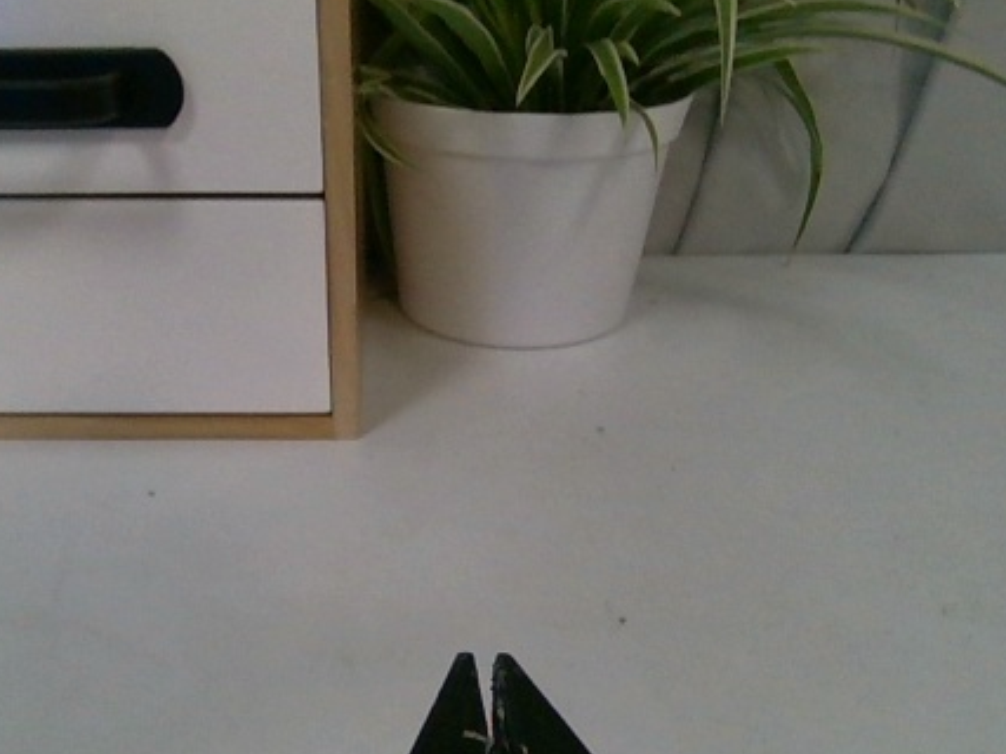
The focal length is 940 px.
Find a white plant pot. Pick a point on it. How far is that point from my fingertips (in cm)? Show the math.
Where the fingertips would meet: at (456, 674), depth ≈ 10.0 cm
White plant pot: at (519, 210), depth ≈ 48.3 cm
Forward = object depth - fingertip depth = 48.3 - 10.0 = 38.3 cm
Right of the fingertips ≈ 6.3 cm
Down from the fingertips ≈ -15.3 cm
Total distance = √(forward² + right² + down²) = √(38.3² + 6.3² + (-15.3)²) = 41.7 cm
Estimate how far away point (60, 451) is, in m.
0.44
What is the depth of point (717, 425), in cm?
46.7
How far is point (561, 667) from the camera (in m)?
0.32
